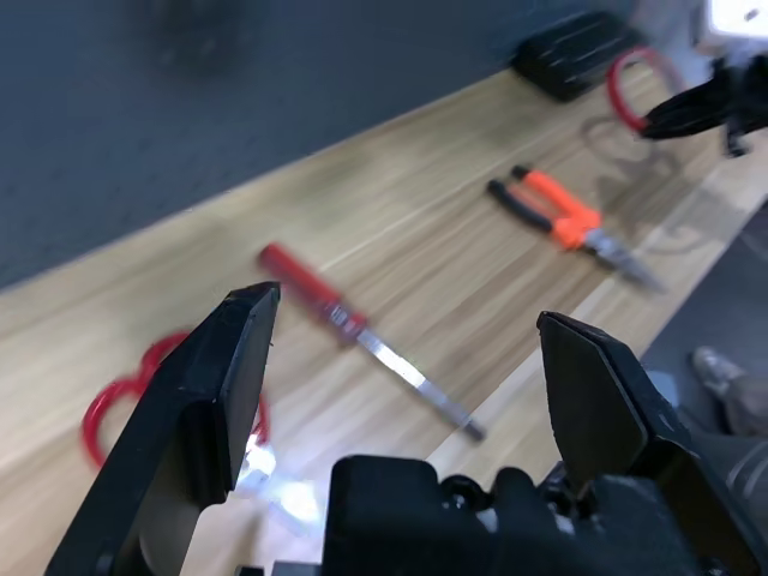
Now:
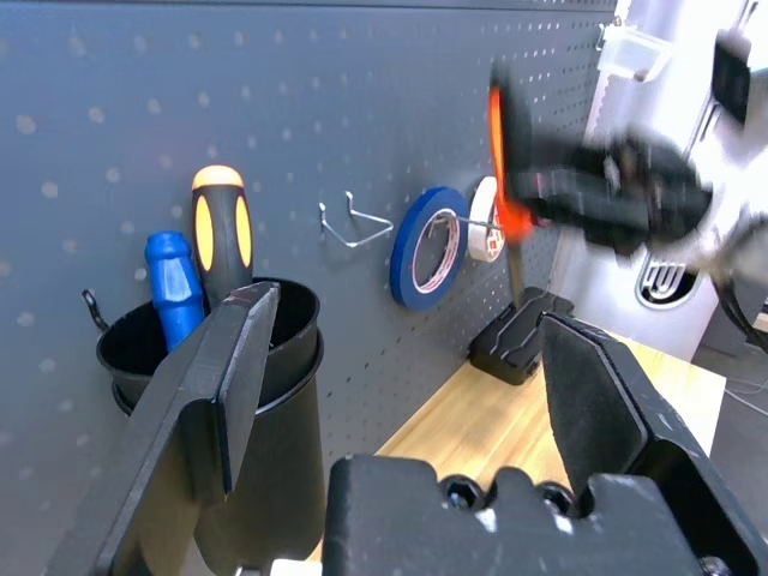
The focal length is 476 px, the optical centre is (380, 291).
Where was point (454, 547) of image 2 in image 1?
on the gripper
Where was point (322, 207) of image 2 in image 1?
out of view
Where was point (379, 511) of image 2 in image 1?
on the gripper
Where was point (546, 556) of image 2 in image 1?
on the gripper
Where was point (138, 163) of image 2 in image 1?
out of view
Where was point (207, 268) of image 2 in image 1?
out of view
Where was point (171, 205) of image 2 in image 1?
out of view
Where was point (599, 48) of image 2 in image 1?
out of view
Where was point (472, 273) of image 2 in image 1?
out of view
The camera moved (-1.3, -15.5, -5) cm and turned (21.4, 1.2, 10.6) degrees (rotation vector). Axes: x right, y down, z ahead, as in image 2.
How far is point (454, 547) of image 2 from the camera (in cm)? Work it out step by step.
Same point in image 1: it moves with the camera, so can't triangulate
Depth by eye ≈ 5.4 cm
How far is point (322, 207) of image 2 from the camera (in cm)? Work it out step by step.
Same point in image 1: out of view, so can't triangulate
Depth by eye ≈ 31.8 cm
